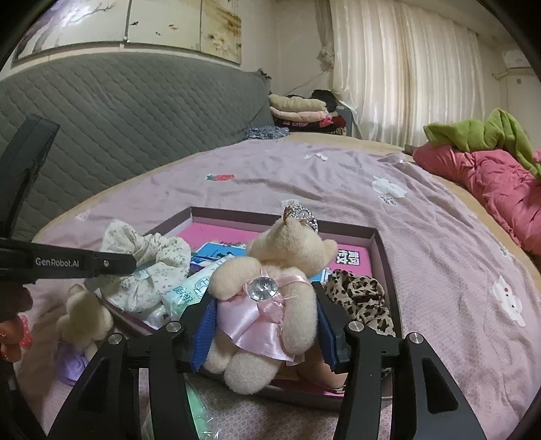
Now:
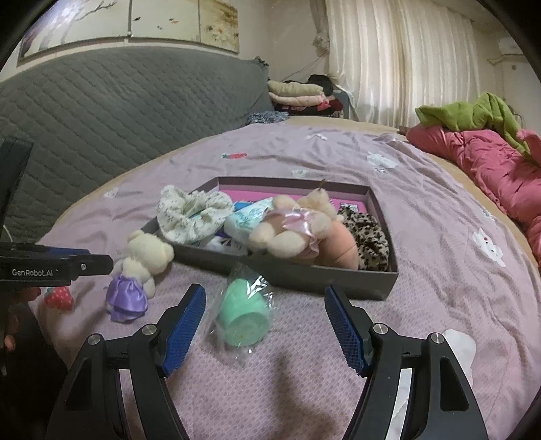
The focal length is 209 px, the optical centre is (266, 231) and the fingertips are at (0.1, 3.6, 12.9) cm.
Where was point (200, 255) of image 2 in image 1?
[139, 329]
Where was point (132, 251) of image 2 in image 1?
[69, 311]
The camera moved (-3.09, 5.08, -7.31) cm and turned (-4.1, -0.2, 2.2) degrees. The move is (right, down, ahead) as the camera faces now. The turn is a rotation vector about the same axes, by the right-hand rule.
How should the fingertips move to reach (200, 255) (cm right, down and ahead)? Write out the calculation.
In image 1: (139, 329)
Lens distortion: too large to triangulate
Estimated depth ≈ 20.7 cm
Right of the camera ≈ -6.9 cm
Down from the camera ≈ 2.4 cm
From the fingertips = (right, down, depth) − fingertips = (-6.9, 2.4, 20.7) − (0.1, 3.6, 12.9) = (-7.0, -1.2, 7.8) cm
Would the fingertips close on that exact spot? no
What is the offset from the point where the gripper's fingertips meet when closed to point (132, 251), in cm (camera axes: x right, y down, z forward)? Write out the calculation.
In image 1: (69, 311)
Lens distortion: too large to triangulate
Estimated depth ≈ 19.9 cm
Right of the camera ≈ -15.1 cm
Down from the camera ≈ 2.3 cm
From the fingertips = (right, down, depth) − fingertips = (-15.1, 2.3, 19.9) − (0.1, 3.6, 12.9) = (-15.2, -1.3, 7.0) cm
Would the fingertips close on that exact spot? no
